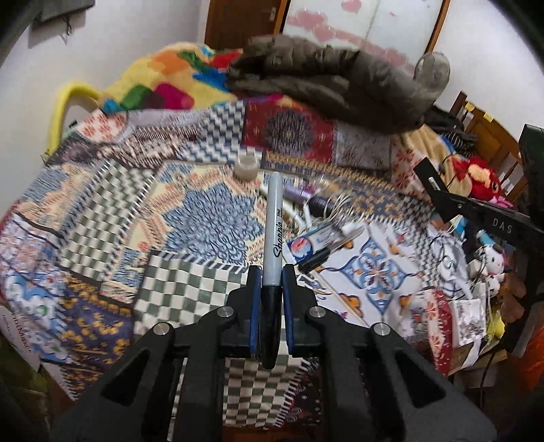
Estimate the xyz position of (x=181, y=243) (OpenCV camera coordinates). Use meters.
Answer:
(-0.111, 0.029, 0.237)

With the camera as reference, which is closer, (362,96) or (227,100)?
(362,96)

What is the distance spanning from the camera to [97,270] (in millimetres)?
188

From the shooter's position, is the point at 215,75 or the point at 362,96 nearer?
the point at 362,96

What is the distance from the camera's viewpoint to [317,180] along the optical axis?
1.154 feet

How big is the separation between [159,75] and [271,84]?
1.139 feet

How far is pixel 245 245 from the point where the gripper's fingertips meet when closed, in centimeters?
12.6

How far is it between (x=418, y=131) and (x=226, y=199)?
0.612m

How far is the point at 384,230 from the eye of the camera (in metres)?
0.311

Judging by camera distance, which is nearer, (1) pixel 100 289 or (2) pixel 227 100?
(1) pixel 100 289

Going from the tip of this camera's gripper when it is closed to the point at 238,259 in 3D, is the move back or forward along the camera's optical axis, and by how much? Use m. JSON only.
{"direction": "forward", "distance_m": 0.109}

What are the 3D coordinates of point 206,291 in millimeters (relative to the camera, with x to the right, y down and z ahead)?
(-71, 78, 208)

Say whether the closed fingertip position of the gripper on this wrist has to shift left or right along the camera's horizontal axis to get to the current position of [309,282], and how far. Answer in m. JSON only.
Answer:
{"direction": "right", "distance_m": 0.045}

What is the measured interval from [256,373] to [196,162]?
32.5 centimetres

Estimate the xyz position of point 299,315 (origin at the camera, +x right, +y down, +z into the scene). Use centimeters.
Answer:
(1.1, 3.9, 7.7)

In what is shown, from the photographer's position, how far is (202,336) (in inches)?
2.49

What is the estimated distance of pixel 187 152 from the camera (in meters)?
0.345

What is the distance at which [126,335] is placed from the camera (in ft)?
0.521

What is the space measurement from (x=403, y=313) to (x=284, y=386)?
7.27 inches

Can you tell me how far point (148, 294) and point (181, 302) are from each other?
0.041 metres

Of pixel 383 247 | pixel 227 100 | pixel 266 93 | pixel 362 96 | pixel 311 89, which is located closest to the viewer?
pixel 383 247

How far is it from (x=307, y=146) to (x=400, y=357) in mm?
446

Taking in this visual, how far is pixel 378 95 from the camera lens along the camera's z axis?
13.01 inches

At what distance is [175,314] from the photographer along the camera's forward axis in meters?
0.184

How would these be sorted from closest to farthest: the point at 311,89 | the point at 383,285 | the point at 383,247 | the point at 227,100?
the point at 383,285, the point at 383,247, the point at 311,89, the point at 227,100

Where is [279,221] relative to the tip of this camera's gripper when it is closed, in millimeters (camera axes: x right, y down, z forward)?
(5, -33, 7)

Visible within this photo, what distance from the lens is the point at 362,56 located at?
0.317 meters
